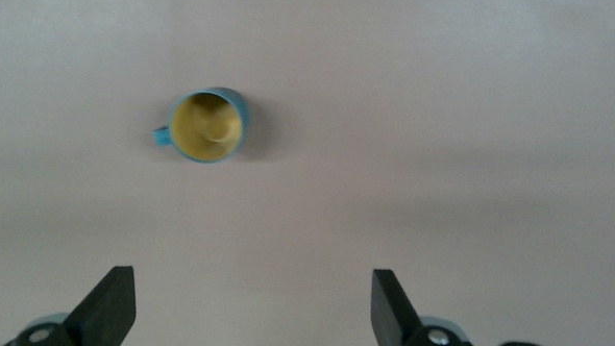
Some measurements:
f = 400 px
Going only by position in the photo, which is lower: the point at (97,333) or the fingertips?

The point at (97,333) is lower in the photo.

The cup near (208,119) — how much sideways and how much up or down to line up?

Pointing the fingers straight at the cup near (208,119) calls for a shift of 0.085m left and 0.032m up.

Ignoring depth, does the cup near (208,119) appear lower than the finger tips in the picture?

No.

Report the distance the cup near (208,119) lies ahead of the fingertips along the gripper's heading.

Ignoring sideways offset, the cup near (208,119) is ahead of the fingertips along the tool axis by 0.379m.

